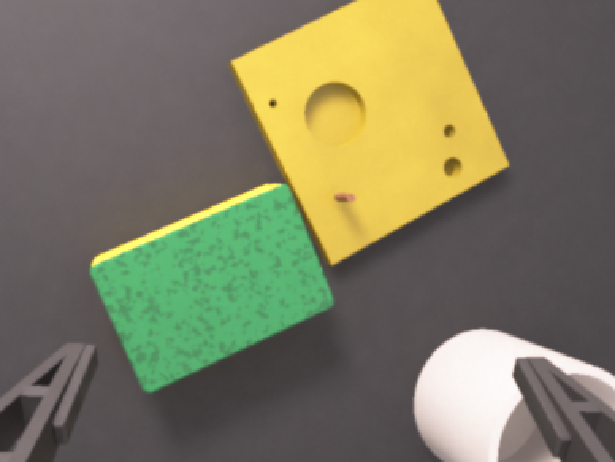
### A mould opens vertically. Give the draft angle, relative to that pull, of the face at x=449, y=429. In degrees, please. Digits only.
1

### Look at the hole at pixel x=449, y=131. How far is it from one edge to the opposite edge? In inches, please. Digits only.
0.3

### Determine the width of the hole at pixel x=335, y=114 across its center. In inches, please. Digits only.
1.4

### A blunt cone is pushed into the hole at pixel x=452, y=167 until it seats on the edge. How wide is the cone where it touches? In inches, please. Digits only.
0.5

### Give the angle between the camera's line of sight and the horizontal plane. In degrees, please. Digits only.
73

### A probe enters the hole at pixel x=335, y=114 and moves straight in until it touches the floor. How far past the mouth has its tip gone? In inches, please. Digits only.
0.4

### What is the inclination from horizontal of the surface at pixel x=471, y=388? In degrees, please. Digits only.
90

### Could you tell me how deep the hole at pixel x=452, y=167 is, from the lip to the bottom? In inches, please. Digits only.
0.4

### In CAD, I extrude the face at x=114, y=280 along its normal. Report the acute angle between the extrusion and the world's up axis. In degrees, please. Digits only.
0

